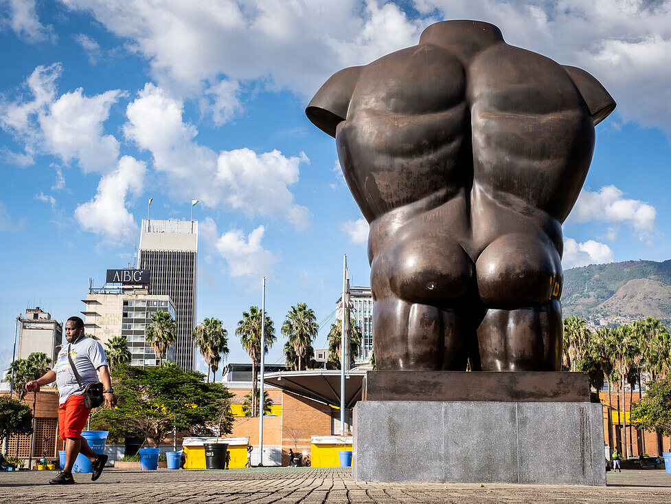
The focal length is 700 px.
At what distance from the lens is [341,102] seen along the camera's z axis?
7379mm

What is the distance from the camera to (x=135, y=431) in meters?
41.0

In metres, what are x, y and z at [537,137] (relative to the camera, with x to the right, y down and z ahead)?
(1.97, -1.12, 6.84)

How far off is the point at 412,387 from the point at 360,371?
3262 cm

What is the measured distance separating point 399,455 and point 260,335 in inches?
1960

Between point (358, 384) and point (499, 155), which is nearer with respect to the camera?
point (499, 155)

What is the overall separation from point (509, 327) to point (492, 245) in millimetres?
798

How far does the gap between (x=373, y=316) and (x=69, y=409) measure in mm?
2982

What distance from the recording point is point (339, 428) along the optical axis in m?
49.5

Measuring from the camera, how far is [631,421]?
47.8 metres

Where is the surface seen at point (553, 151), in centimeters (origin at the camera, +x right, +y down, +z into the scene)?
(214, -98, 687)

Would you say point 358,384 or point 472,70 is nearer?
point 472,70

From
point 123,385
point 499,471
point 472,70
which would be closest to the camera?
point 499,471

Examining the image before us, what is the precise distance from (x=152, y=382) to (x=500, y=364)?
3640 centimetres

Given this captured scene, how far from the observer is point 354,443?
21.5 ft

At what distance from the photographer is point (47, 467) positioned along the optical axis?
36183mm

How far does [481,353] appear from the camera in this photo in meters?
6.77

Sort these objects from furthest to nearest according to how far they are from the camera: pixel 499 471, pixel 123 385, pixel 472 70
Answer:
pixel 123 385, pixel 472 70, pixel 499 471

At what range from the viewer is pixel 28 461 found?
4757cm

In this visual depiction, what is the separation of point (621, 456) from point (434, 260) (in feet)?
180

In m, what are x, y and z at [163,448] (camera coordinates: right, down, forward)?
(-10.39, 11.89, 42.44)

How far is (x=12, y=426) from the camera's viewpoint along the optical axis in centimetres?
4142
